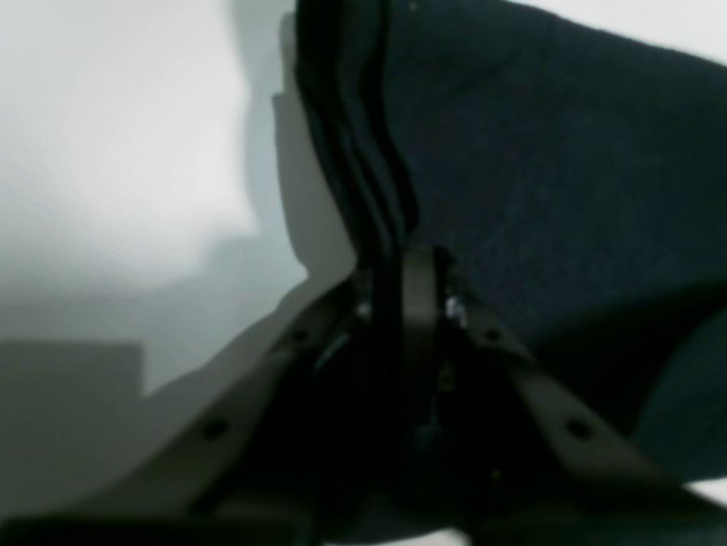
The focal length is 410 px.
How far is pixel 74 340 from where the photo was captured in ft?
0.394

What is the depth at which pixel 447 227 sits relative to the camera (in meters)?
0.125

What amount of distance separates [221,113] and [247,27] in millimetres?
26

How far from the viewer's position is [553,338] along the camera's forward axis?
134 millimetres

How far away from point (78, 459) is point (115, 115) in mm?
96

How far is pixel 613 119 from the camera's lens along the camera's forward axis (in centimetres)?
13.2

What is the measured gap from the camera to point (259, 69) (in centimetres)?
12.4

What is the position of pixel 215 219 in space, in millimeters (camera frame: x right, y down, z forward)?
(-42, -15, 123)

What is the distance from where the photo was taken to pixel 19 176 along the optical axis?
11.7 cm

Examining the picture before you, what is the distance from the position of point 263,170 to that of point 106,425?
0.085m

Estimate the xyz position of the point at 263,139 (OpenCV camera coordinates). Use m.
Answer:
(-0.029, -0.039, 0.124)

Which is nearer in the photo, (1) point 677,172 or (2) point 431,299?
(2) point 431,299

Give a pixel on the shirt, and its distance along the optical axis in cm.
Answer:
[588,189], 13.3 cm

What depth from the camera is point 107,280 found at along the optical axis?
120 mm

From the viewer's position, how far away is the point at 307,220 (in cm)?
12.5

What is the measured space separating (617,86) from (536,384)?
11.6cm
